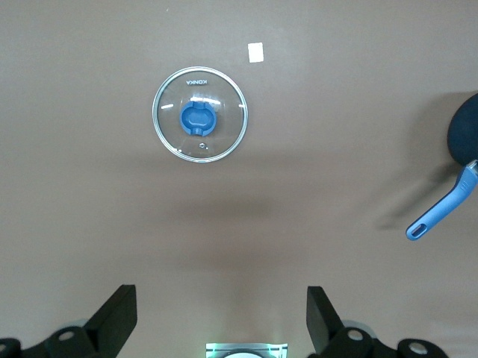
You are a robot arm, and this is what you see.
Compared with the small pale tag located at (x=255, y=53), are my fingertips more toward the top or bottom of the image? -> Bottom.
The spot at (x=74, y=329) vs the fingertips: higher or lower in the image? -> Lower.
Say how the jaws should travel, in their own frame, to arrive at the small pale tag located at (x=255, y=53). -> Right by 3.3 centimeters, up by 25.5 centimeters, forward by 35.7 centimeters.
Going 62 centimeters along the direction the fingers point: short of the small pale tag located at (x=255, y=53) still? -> No.
